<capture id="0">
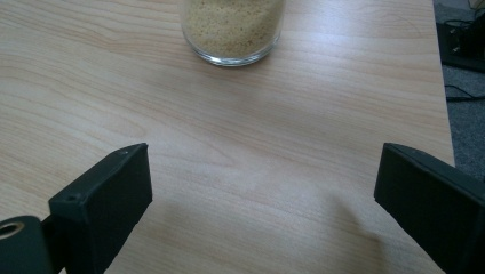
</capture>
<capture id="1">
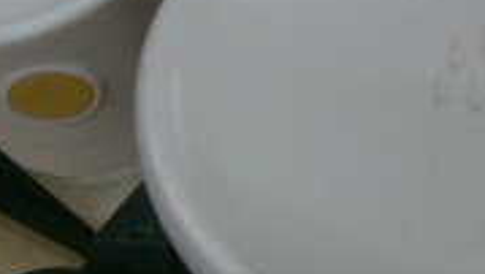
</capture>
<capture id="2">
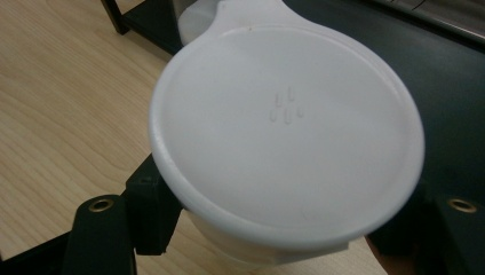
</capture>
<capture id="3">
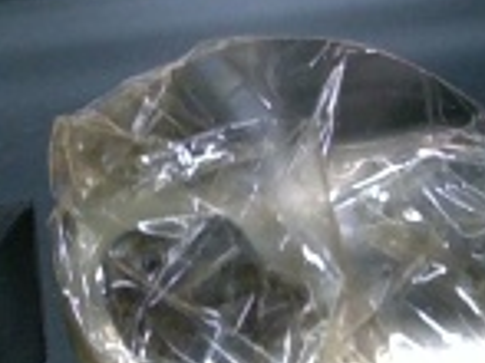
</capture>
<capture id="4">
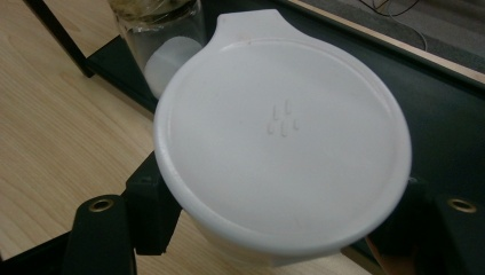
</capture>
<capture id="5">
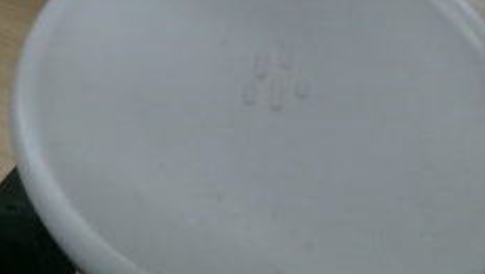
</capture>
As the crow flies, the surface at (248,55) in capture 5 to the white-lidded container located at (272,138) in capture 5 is 0.015 m.
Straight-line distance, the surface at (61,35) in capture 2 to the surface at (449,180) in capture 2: 0.386 m.
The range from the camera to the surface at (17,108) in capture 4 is 0.233 m.
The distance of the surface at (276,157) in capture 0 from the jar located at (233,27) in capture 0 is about 0.069 m.
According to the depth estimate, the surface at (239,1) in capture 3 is 0.240 m from the camera.
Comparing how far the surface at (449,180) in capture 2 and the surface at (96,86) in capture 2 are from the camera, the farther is the surface at (96,86) in capture 2.
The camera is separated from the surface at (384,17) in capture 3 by 0.236 m.
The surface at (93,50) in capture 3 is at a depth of 0.230 m.
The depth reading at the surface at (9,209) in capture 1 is 0.237 m.
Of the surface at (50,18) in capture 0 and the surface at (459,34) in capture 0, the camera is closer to the surface at (50,18) in capture 0.
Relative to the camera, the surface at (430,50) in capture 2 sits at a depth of 0.249 m.
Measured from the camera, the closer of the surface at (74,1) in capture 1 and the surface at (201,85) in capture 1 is the surface at (201,85) in capture 1.
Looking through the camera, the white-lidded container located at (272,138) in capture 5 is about 0.070 m away.
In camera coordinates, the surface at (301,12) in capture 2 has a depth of 0.274 m.
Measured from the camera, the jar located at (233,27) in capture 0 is 0.126 m away.
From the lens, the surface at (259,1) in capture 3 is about 0.240 m away.
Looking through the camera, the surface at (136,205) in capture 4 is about 0.069 m away.
